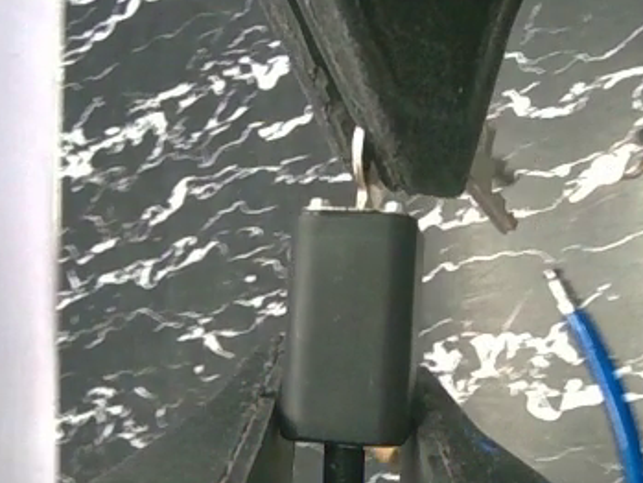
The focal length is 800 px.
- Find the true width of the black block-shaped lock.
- 1.6 centimeters or so.
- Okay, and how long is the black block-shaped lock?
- I'd guess 3.0 centimeters.
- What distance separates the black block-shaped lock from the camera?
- Roughly 10.3 centimeters.
